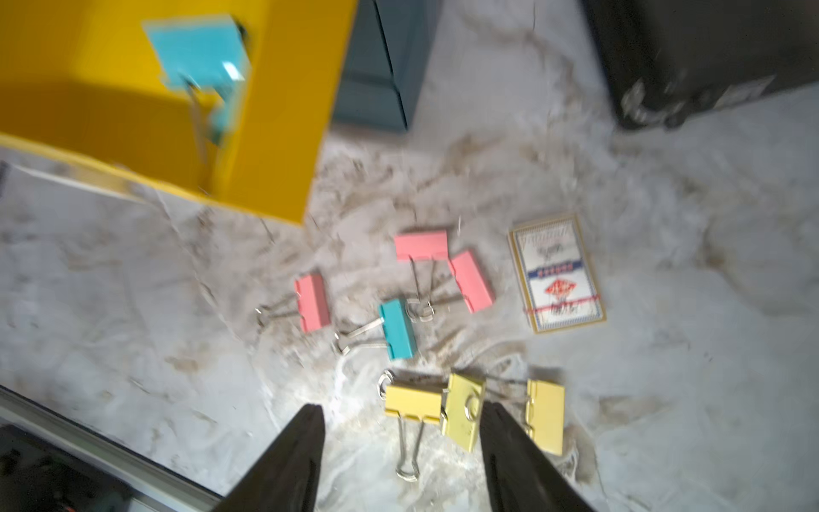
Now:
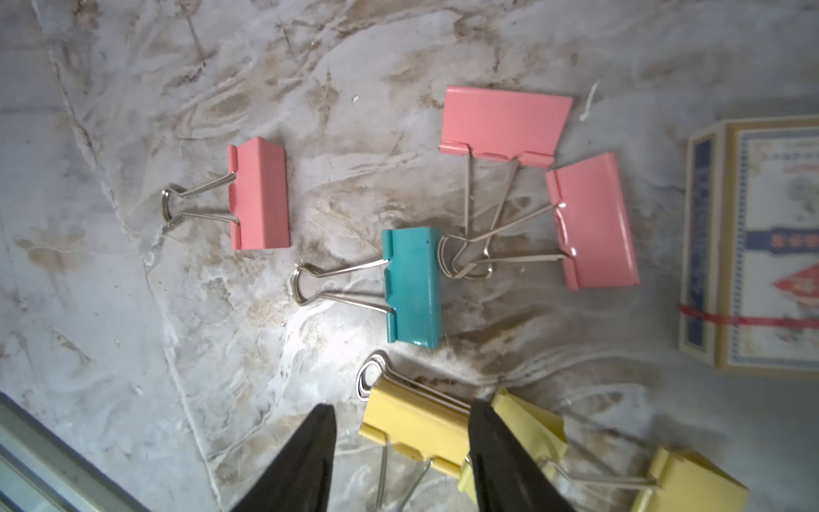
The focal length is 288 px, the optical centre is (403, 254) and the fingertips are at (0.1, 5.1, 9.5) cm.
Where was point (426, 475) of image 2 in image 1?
[426, 435]
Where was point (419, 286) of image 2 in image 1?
[400, 328]
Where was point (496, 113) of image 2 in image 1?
[417, 242]
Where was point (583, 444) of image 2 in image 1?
[500, 392]
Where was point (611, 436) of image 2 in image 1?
[511, 384]
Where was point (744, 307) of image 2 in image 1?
[536, 304]
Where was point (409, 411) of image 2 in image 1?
[407, 394]
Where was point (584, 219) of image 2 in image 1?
[466, 280]
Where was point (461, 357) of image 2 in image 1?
[429, 361]
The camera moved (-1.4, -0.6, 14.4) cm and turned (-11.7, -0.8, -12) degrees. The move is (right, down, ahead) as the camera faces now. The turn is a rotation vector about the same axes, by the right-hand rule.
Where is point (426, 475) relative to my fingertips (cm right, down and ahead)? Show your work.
Same point in image 1: (426, 435)
Lens distortion: small
Without the rotation = (426, 435) rotated by (11.7, 0.8, 12) degrees = (399, 363)
Parallax in y = 363 − 475 = -112 px
Pixels from centre = 363 − 254 = 109 px
Depth = (focal length × move down − pixels from centre × move ahead) / parallax = (288 × (-0.6) − 109 × 14.4) / (-112) = (-172.8 − 1569.6) / (-112) = -1742.4 / (-112) = 15.6 cm
Right of the camera ≈ 1.3 cm
Down from the camera ≈ 11.2 cm
Offset = (right, down, depth) − fingertips = (1.3, 11.2, 15.6) − (0.1, 5.1, 9.5) = (1.2, 6.1, 6.1) cm
Would the fingertips close on that exact spot? no
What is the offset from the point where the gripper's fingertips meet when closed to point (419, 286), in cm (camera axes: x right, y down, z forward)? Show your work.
Same point in image 1: (400, 328)
Lens distortion: small, but non-square pixels can throw off triangulation
Depth ≈ 12.9 cm
Right of the camera = (x − centre x) × depth / focal length = (419 − 403) × 12.9 / 288 = 0.7 cm
Down from the camera = (y − centre y) × depth / focal length = (286 − 254) × 12.9 / 288 = 1.4 cm
Offset = (right, down, depth) − fingertips = (0.7, 1.4, 12.9) − (0.1, 5.1, 9.5) = (0.6, -3.7, 3.4) cm
Would the fingertips close on that exact spot? no
